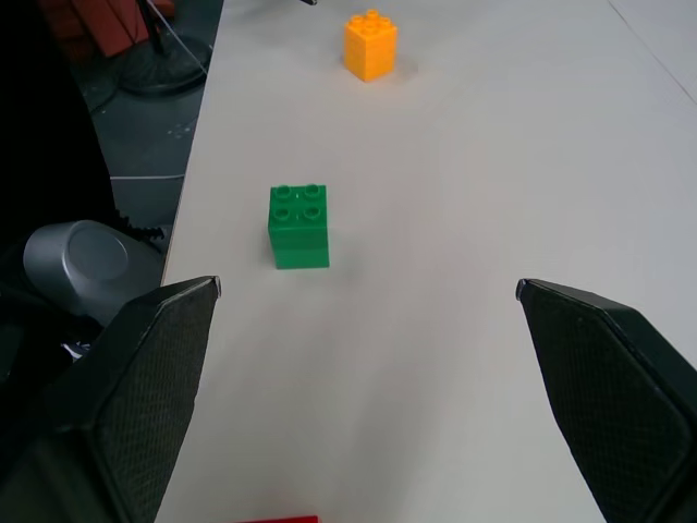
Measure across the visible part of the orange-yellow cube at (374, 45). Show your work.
Real span ≈ 4.0 cm
Edges: (344, 45), (395, 45)
Apparent span = 395 - 344 = 51 px
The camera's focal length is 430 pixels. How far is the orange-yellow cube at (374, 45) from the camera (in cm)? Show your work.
Distance = focal length · real span / apparent span = 430 · 4.0 / 51 = 33.7 cm
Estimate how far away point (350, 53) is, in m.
0.34
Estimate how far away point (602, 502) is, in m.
0.07
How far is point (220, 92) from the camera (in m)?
0.34
